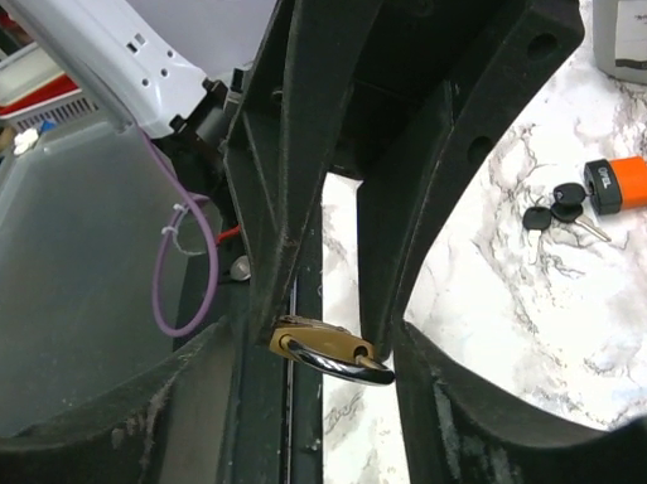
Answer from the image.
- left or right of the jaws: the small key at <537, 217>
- Right
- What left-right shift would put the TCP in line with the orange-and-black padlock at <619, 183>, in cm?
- 23.1 cm to the right
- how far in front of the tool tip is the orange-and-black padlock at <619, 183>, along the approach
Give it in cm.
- 21.3 cm
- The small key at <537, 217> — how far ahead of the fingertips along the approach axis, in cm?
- 21.6 cm
